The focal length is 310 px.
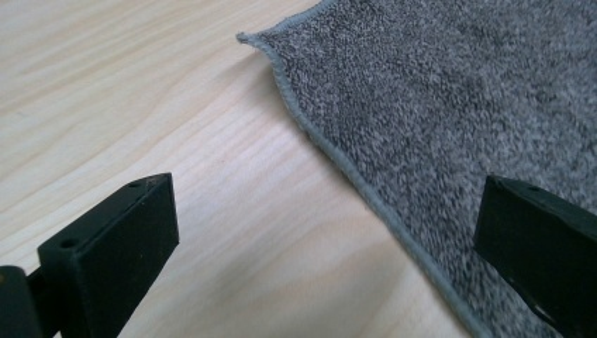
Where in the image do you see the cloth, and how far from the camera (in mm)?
(456,92), 161 mm

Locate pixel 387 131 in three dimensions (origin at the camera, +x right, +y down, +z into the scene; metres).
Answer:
(0.044, -0.019, 0.151)

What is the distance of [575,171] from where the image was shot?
0.469ft

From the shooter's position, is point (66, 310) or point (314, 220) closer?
point (66, 310)

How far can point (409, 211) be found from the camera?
0.438 feet

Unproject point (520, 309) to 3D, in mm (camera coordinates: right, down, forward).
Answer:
(86, 54, 118)

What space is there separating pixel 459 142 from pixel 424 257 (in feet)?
0.20

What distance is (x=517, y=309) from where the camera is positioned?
0.387ft

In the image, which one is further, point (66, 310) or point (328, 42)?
point (328, 42)

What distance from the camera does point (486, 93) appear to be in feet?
0.53

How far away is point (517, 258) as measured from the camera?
0.08 meters

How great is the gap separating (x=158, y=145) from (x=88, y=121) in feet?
0.13

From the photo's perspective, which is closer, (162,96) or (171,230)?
(171,230)

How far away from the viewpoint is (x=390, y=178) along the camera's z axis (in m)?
0.14

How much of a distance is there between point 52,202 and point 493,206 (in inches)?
6.64

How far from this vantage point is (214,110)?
0.505ft

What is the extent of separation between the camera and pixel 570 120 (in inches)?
6.10

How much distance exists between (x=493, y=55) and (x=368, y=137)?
9.3 cm
